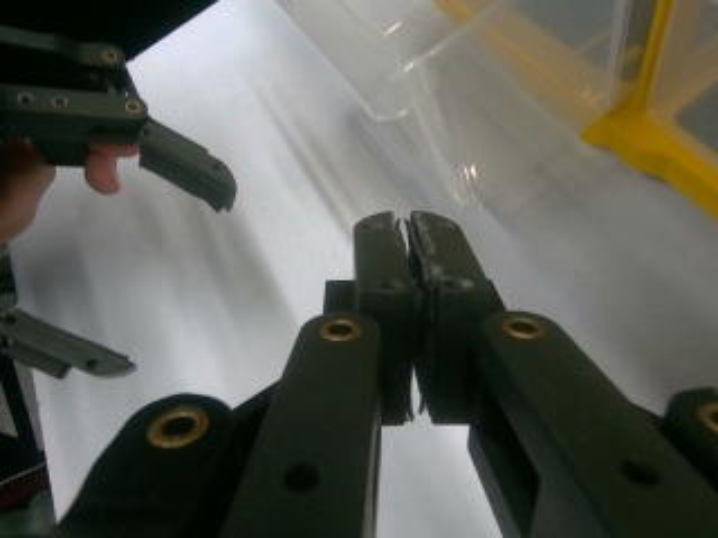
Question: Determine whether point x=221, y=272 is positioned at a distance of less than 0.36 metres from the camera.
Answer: yes

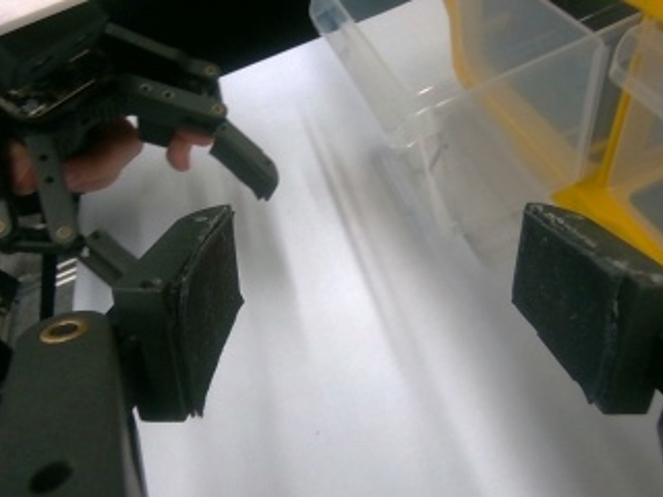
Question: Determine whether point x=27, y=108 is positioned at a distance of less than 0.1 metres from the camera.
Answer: no

